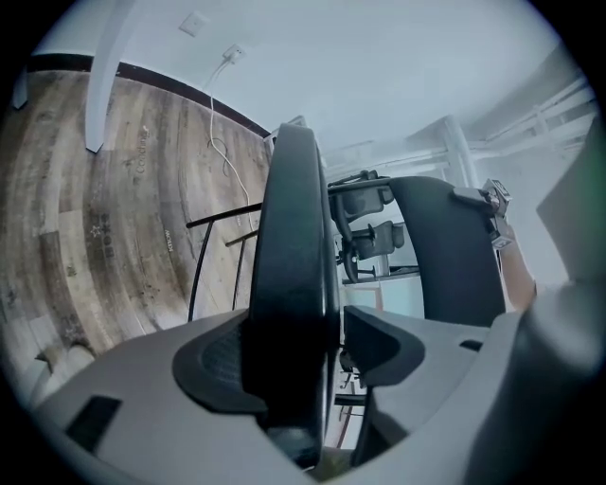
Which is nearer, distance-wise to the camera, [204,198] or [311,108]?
[204,198]

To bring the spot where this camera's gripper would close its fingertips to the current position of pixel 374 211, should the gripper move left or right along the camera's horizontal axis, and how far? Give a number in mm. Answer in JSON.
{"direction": "right", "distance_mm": 915}

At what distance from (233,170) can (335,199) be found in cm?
81.4

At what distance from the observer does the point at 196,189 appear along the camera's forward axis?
1.853ft

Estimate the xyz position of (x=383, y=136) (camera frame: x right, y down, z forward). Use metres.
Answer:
(1.053, -1.326, 1.435)

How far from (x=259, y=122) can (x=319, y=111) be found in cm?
49.4

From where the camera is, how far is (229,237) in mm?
713

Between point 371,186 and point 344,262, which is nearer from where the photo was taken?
point 371,186

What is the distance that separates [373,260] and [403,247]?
59.4 centimetres

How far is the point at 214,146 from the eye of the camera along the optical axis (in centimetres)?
66.2

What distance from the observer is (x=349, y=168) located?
1769 millimetres

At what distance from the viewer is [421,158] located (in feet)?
4.458

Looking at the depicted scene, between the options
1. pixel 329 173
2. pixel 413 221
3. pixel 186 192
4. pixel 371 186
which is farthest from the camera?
pixel 329 173

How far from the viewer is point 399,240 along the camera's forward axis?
1.753 metres

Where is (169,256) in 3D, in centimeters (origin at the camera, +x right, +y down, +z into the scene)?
(-50.7, 6.2, 43.0)

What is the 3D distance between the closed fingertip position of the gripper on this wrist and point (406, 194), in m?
0.322

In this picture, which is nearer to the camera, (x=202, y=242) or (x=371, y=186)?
(x=371, y=186)

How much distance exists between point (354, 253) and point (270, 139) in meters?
1.537

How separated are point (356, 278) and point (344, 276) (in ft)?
2.914

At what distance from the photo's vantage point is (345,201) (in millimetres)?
1614

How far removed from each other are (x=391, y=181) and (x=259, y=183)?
946mm

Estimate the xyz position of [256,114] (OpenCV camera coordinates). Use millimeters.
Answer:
(-335, -927, 814)

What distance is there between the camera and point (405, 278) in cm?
210.2

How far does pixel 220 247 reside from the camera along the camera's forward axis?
652 mm

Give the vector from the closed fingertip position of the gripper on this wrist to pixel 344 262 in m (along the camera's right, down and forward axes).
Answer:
(0.474, 0.206, 1.455)

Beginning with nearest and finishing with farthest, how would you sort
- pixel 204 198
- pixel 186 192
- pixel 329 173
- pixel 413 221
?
1. pixel 413 221
2. pixel 186 192
3. pixel 204 198
4. pixel 329 173

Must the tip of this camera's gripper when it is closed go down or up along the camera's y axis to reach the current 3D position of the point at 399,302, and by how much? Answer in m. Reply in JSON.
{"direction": "down", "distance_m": 1.123}
